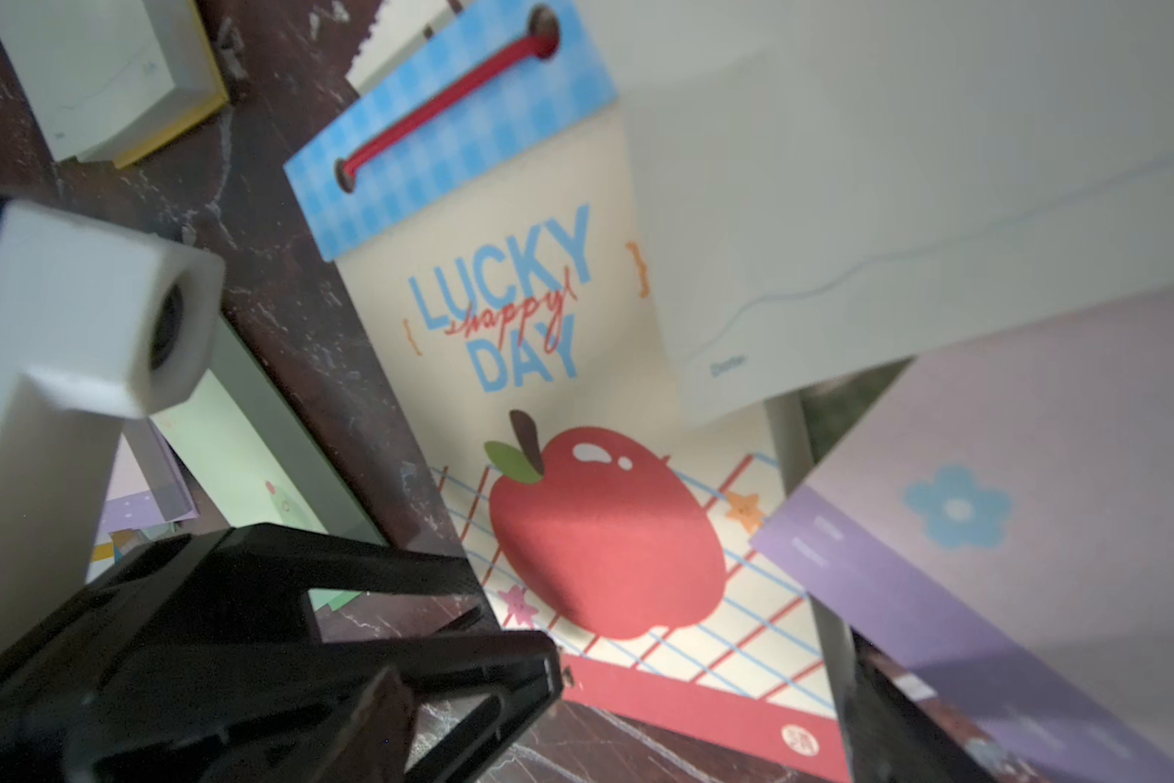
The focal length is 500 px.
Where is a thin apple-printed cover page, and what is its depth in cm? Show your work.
Location: (611, 508)
Edges: (471, 183), (745, 751)
Size in pixels = sqrt((745 - 471)^2 + (751 - 183)^2) = 631 px
Actual size ≈ 12.6 cm
Depth = focal length * actual size / size in pixels = 500 * 12.6 / 631 = 10.0 cm
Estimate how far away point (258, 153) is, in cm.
14.1
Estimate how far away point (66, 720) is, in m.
0.080
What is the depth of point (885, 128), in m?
0.058
